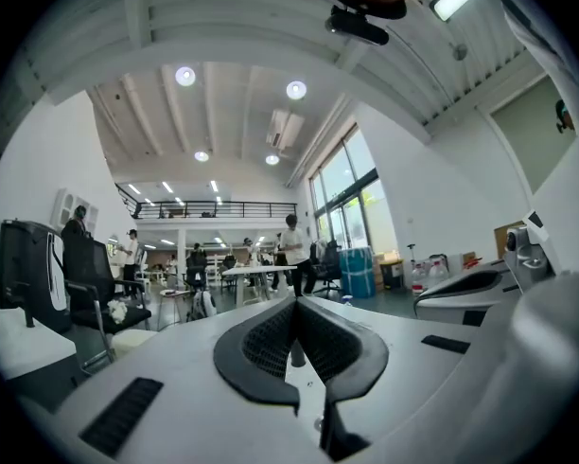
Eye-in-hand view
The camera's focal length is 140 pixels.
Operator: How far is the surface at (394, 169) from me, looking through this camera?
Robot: 88.5 in
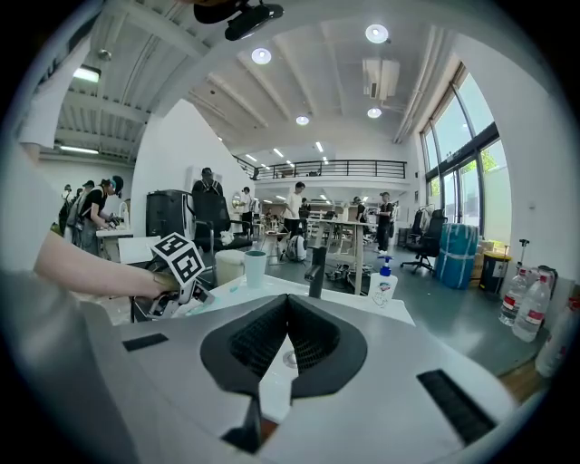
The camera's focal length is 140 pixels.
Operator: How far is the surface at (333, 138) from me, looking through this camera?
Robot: 200.2 in
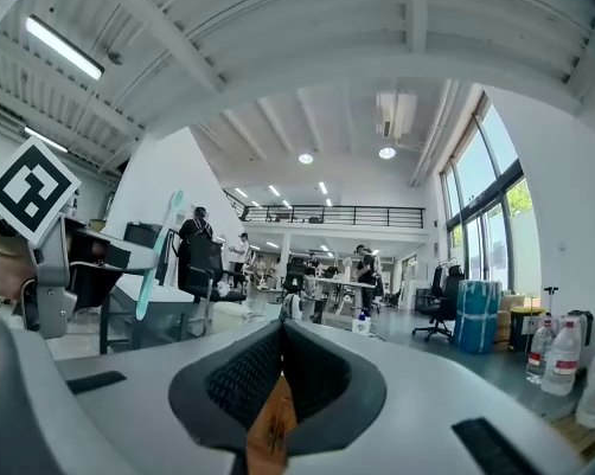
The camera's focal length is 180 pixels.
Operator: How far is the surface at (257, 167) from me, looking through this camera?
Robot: 291.8 in
